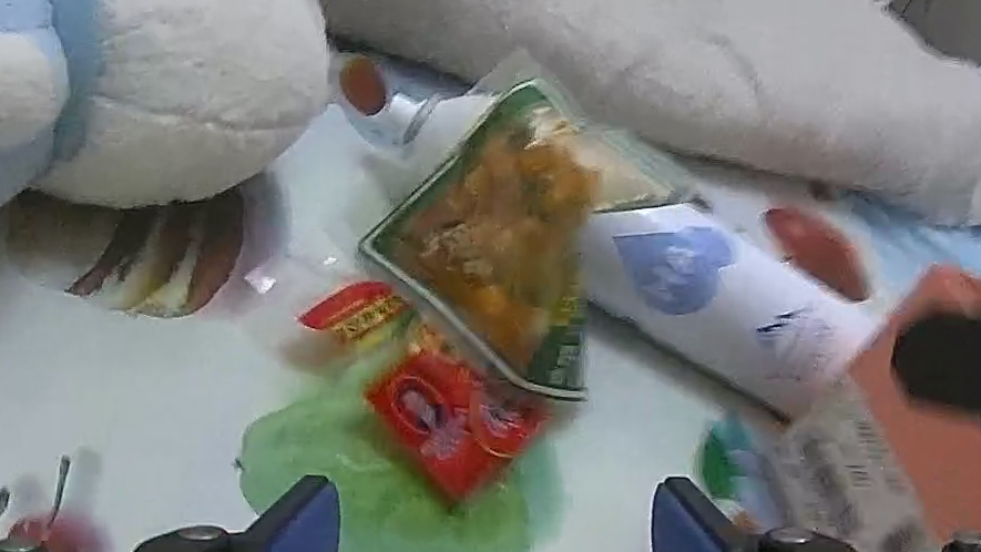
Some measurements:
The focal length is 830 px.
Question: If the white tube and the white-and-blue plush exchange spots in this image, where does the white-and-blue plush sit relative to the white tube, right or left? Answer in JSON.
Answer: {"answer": "right"}

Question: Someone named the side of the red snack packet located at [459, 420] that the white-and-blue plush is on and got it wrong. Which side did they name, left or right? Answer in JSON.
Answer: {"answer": "right"}

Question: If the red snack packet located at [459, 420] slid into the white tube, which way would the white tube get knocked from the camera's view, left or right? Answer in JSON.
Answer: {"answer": "right"}

